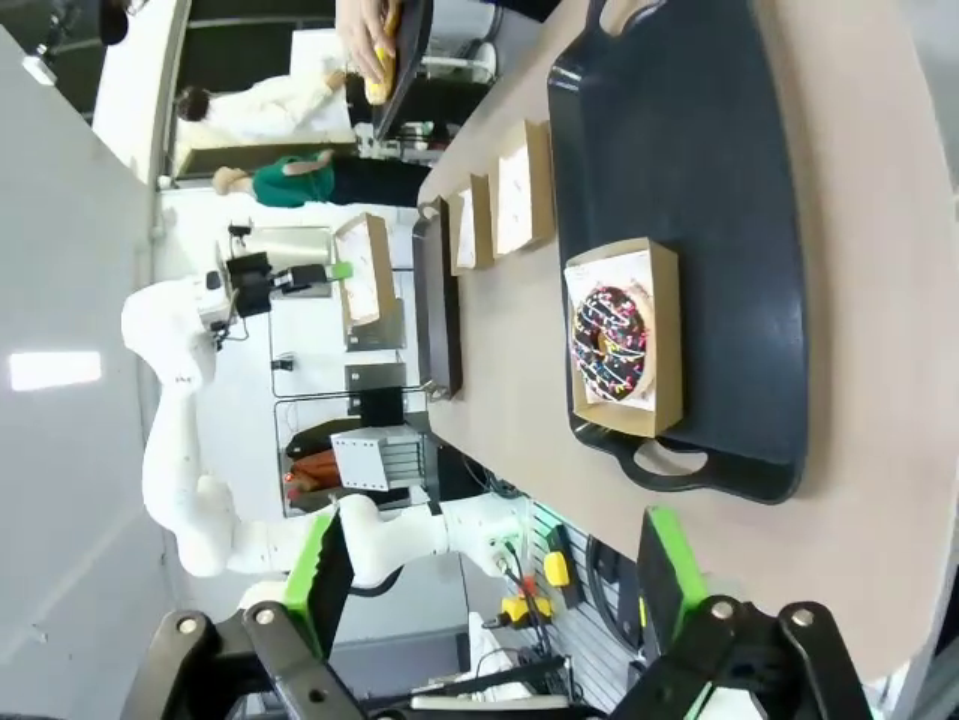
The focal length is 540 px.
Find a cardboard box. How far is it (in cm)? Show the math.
Location: (367, 296)
Opposite edges: (357, 217), (371, 321)
Size in pixels = sqrt((371 - 357)**2 + (321 - 217)**2) = 105 px
Real size ~ 14.9 cm
Depth = focal length * real size / size in pixels = 540 * 14.9 / 105 = 76.6 cm
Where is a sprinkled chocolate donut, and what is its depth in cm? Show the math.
Location: (610, 330)
Opposite edges: (609, 287), (609, 398)
Size in pixels = 398 - 287 = 111 px
Real size ~ 8.9 cm
Depth = focal length * real size / size in pixels = 540 * 8.9 / 111 = 43.3 cm
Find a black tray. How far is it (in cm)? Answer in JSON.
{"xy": [670, 156], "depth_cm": 37.9}
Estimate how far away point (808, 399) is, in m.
0.270
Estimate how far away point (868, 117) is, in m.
0.216
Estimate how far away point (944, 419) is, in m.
0.195
